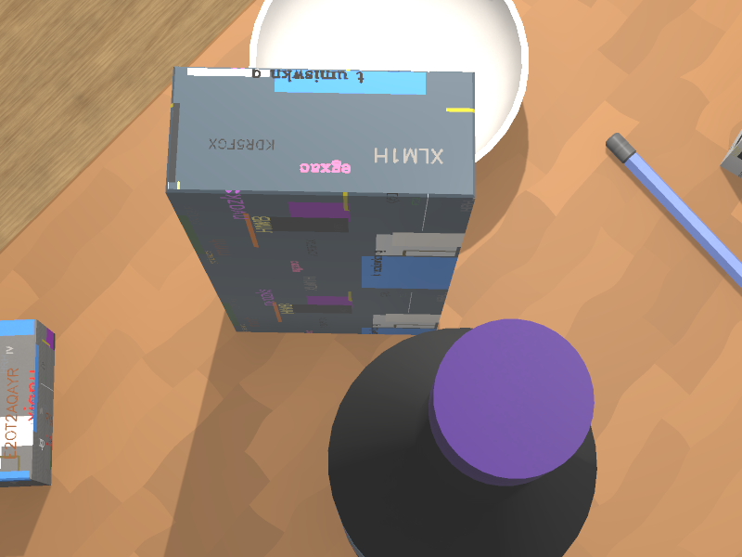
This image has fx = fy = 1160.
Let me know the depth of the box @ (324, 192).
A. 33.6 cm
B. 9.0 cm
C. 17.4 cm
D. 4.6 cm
A. 33.6 cm
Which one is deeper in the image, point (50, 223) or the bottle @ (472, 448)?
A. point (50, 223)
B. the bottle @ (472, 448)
A. point (50, 223)
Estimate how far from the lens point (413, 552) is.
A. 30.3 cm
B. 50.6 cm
A. 30.3 cm
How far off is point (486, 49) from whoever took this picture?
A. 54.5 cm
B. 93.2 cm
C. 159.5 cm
A. 54.5 cm
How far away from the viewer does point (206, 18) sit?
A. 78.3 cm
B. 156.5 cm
B. 156.5 cm
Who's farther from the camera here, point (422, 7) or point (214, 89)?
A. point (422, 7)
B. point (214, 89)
A. point (422, 7)
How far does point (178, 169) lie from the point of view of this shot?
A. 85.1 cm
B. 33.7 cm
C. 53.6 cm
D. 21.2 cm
B. 33.7 cm
